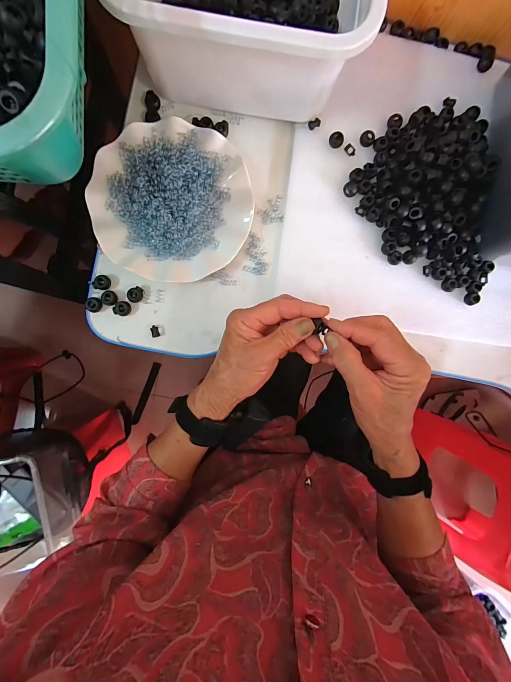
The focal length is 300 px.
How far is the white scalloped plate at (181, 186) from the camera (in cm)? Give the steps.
Edges: (84, 197), (253, 198)
Actual span: about 19.6 cm
Span in the image = sqrt((253 - 84)^2 + (198 - 197)^2) = 169 px
Depth = focal length * actual span / span in the image = 300 * 19.6 / 169 = 34.8 cm
